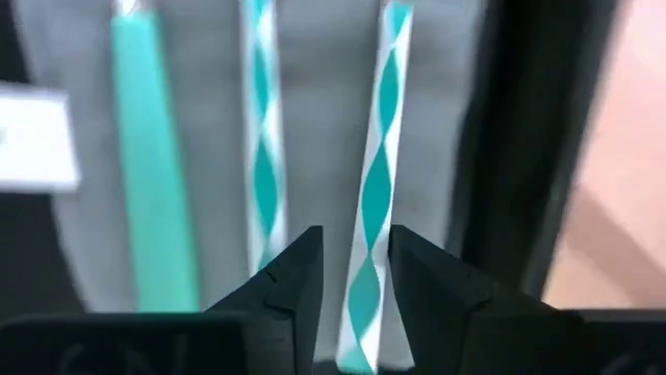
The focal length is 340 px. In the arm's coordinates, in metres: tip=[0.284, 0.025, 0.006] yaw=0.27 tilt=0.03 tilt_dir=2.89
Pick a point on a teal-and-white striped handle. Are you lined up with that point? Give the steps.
Teal-and-white striped handle: pixel (376, 199)
Where the gripper would land: (365, 244)
Gap right in the picture: about 0.003 m
Gap up in the picture: about 0.015 m
Picture right, in the arm's axes = (cos(yaw), sin(yaw)) = (cos(0.27), sin(0.27)) = (0.964, 0.267)
Picture up, in the arm's axes = (-sin(yaw), cos(yaw)) = (-0.267, 0.964)
Move = gap right * picture right + gap up * picture up = 0.003 * (0.964, 0.267) + 0.015 * (-0.267, 0.964) = (-0.001, 0.015) m
New position = tip + move = (0.284, 0.025) + (-0.001, 0.015) = (0.283, 0.040) m
Distance to move = sqrt((-0.001)^2 + 0.015^2) = 0.015 m
Lined up (within 0.02 m)? 0.015 < 0.02, so yes
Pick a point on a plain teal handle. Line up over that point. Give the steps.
Plain teal handle: pixel (156, 191)
Where the gripper would land: (365, 244)
Gap right in the picture: about -0.062 m
Gap up in the picture: about 0.018 m
Picture right, in the arm's axes = (cos(yaw), sin(yaw)) = (cos(0.27), sin(0.27)) = (0.964, 0.267)
Picture up, in the arm's axes = (-sin(yaw), cos(yaw)) = (-0.267, 0.964)
Move = gap right * picture right + gap up * picture up = -0.062 * (0.964, 0.267) + 0.018 * (-0.267, 0.964) = (-0.065, 0.001) m
New position = tip + move = (0.284, 0.025) + (-0.065, 0.001) = (0.219, 0.026) m
Distance to move = sqrt((-0.065)^2 + 0.001^2) = 0.065 m
Lined up to begin with (within 0.02 m)? 0.065 >= 0.02, so no
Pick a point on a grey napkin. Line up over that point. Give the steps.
Grey napkin: pixel (327, 27)
Where the gripper would land: (365, 244)
Gap right in the picture: about -0.012 m
Gap up in the picture: about 0.064 m
Picture right, in the arm's axes = (cos(yaw), sin(yaw)) = (cos(0.27), sin(0.27)) = (0.964, 0.267)
Picture up, in the arm's axes = (-sin(yaw), cos(yaw)) = (-0.267, 0.964)
Move = gap right * picture right + gap up * picture up = -0.012 * (0.964, 0.267) + 0.064 * (-0.267, 0.964) = (-0.029, 0.058) m
New position = tip + move = (0.284, 0.025) + (-0.029, 0.058) = (0.255, 0.083) m
Distance to move = sqrt((-0.029)^2 + 0.058^2) = 0.065 m
Lined up to begin with (within 0.02 m)? 0.065 >= 0.02, so no
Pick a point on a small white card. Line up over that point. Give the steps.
Small white card: pixel (37, 154)
Where the gripper would land: (365, 244)
Gap right in the picture: about -0.097 m
Gap up in the picture: about 0.030 m
Picture right, in the arm's axes = (cos(yaw), sin(yaw)) = (cos(0.27), sin(0.27)) = (0.964, 0.267)
Picture up, in the arm's axes = (-sin(yaw), cos(yaw)) = (-0.267, 0.964)
Move = gap right * picture right + gap up * picture up = -0.097 * (0.964, 0.267) + 0.030 * (-0.267, 0.964) = (-0.102, 0.003) m
New position = tip + move = (0.284, 0.025) + (-0.102, 0.003) = (0.182, 0.028) m
Distance to move = sqrt((-0.102)^2 + 0.003^2) = 0.102 m
Lined up to begin with (within 0.02 m)? 0.102 >= 0.02, so no
